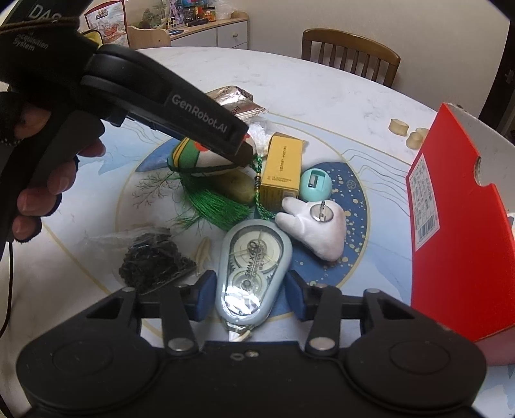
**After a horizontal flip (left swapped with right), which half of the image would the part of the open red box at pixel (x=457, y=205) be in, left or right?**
left

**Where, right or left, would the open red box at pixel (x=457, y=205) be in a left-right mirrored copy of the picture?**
left

